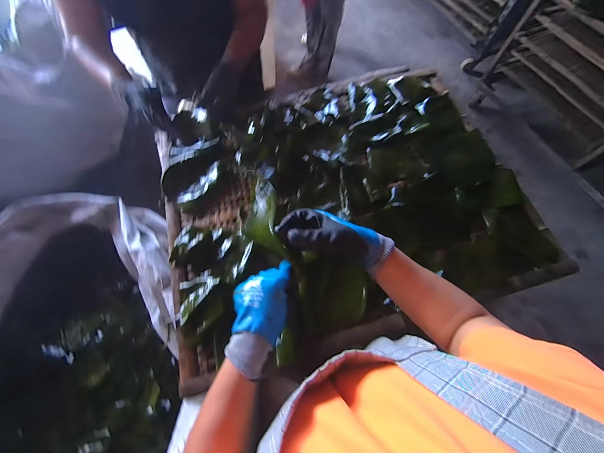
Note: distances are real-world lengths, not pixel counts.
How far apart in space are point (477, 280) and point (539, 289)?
1217 mm

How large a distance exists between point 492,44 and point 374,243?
2.343 metres

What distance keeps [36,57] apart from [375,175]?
1457 millimetres

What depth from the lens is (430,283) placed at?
374 mm

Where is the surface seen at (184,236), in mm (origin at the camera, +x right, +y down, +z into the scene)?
(-298, 25, 649)

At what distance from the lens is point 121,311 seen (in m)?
1.064

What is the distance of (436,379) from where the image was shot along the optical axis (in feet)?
0.758

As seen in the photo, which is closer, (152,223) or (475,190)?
(475,190)

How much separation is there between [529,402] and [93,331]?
1282 millimetres

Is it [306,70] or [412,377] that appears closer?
[412,377]

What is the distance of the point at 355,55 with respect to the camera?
2.263m

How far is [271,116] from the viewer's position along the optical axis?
80.5 cm

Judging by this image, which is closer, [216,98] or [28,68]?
[216,98]

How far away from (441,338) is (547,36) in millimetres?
2030

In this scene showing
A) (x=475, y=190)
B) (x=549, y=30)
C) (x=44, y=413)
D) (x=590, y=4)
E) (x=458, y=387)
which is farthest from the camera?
(x=549, y=30)

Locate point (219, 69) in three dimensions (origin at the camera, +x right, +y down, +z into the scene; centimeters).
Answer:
(-18.8, -35.6, 58.4)

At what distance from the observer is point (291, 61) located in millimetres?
2064

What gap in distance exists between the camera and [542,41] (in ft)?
4.855

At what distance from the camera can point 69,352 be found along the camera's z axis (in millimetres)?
937

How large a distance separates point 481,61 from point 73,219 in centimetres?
274.9

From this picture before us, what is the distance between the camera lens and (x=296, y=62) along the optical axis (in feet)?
6.710

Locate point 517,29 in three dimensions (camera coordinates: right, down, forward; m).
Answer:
(1.277, -1.171, 1.525)

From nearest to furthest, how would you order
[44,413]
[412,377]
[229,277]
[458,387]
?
1. [458,387]
2. [412,377]
3. [229,277]
4. [44,413]
